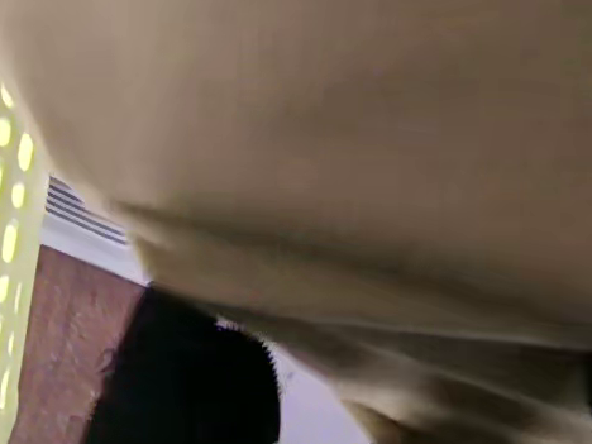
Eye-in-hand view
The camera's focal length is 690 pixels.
Point to the brown cloth.
<502, 49>
Estimate how far from the lens the surface at <507, 23> is. Answer in cm. Reply in plain English.
The surface at <507, 23> sits 7.6 cm from the camera.
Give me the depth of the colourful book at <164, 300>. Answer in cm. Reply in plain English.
I'd need a view that shows the colourful book, and this one doesn't.
How far is the surface at <359, 118> from where the picture was taken (cm)? Reply in plain English.
The surface at <359, 118> has a depth from the camera of 8.4 cm.
